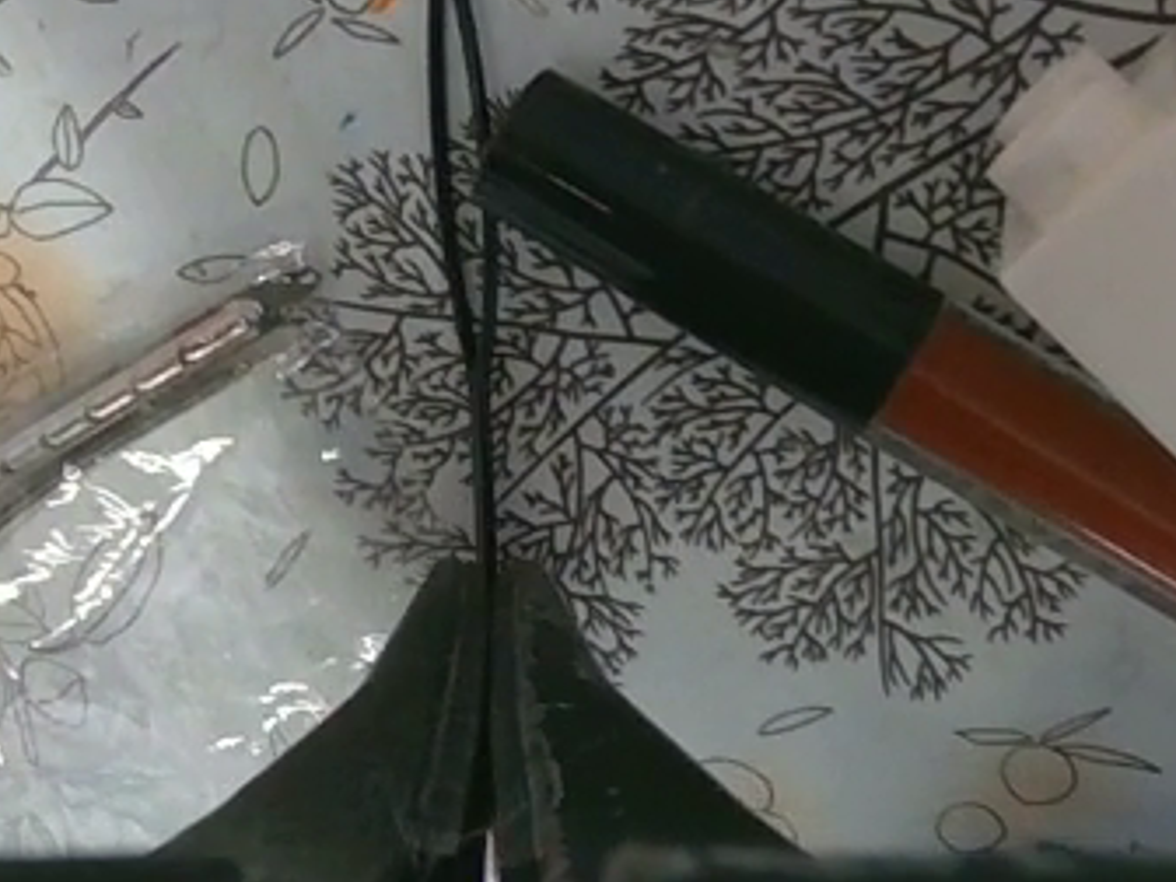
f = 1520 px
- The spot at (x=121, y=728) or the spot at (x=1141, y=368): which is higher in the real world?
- the spot at (x=1141, y=368)
